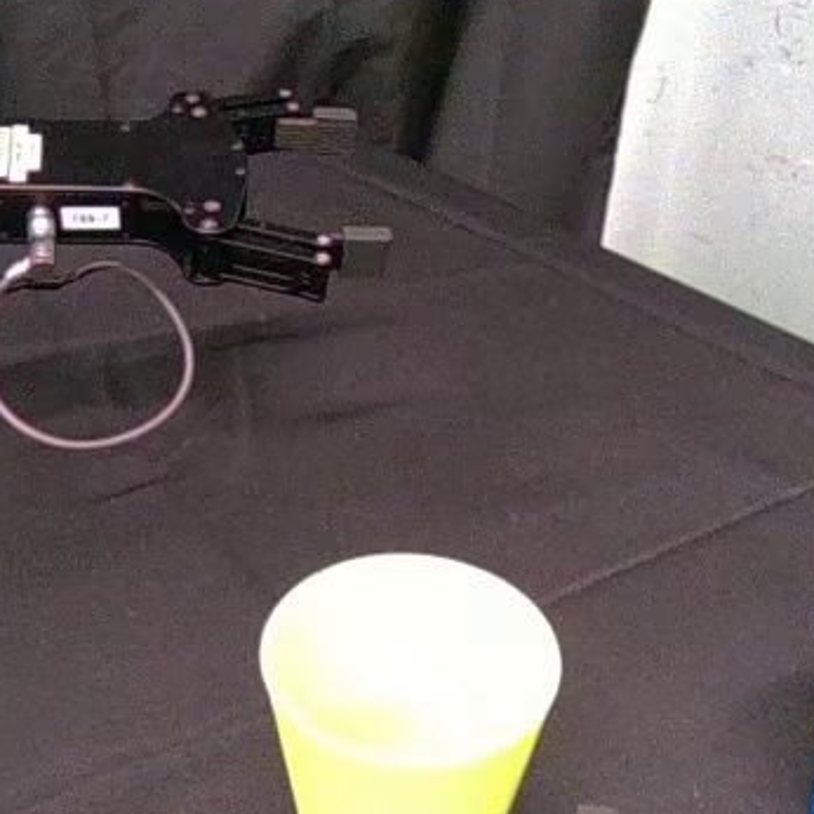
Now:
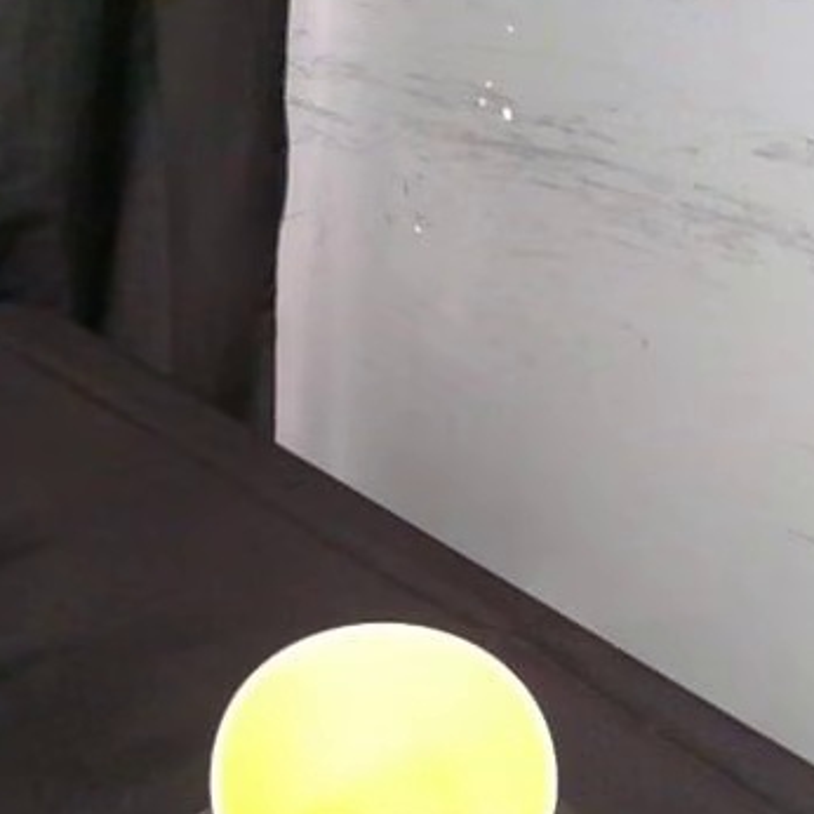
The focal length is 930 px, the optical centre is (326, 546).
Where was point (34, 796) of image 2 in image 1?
[413, 504]
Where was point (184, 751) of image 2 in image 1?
[570, 489]
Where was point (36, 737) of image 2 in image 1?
[409, 460]
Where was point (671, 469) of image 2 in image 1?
out of view
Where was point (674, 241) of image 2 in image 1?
out of view
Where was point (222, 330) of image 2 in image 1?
[549, 177]
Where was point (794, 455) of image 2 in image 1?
out of view
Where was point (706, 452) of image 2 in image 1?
out of view
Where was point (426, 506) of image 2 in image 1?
hidden
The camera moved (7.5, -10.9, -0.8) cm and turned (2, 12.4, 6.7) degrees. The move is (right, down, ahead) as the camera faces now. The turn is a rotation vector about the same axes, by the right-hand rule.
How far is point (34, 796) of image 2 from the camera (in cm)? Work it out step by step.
Match in image 1: (413, 504)
Lens distortion: small
With the camera's turn undone = (413, 504) rotated by (-2, -12.4, -6.7) degrees = (208, 538)
Disparity in y = 538 - 796 = -258 px
Pixels from centre = 538 - 546 = -8 px
Depth = (focal length * move down - pixels from centre * move ahead) / disparity = (930 * (-10.9) - (-8) * (-0.8)) / (-258) = (-10137 - 6.4) / (-258) = -10143.4 / (-258) = 39.3 cm
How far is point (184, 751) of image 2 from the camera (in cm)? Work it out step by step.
Match in image 1: (570, 489)
Lens distortion: small
With the camera's turn undone = (570, 489) rotated by (-2, -12.4, -6.7) degrees = (357, 507)
Disparity in y = 507 - 751 = -244 px
Pixels from centre = 507 - 546 = -39 px
Depth = (focal length * move down - pixels from centre * move ahead) / disparity = (930 * (-10.9) - (-39) * (-0.8)) / (-244) = (-10137 - 31.2) / (-244) = -10168.2 / (-244) = 41.7 cm
